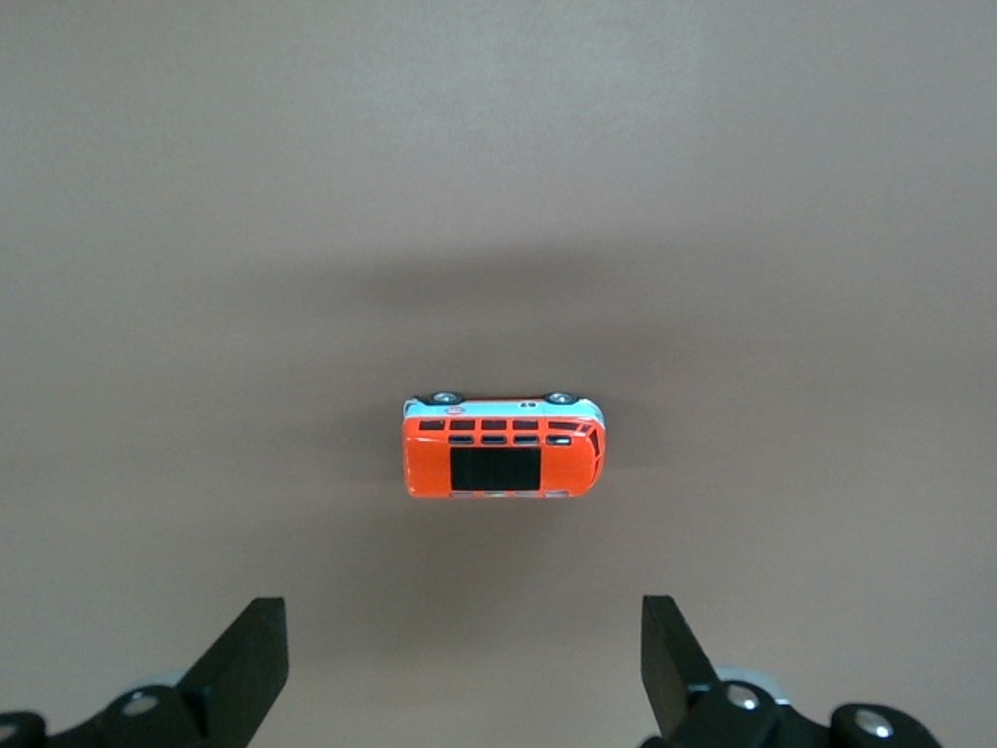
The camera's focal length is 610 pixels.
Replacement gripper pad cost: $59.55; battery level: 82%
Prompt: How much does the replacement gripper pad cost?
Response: The replacement gripper pad costs $59.55.

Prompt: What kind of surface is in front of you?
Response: It is a plain, smooth, greyish surface with soft shadows on it.

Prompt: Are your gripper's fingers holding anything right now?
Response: No, they're empty.

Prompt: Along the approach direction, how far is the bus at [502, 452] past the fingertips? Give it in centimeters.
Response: 17.7 centimeters.

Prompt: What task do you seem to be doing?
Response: I seem to be getting ready to pick up a small toy vehicle with my open gripper.

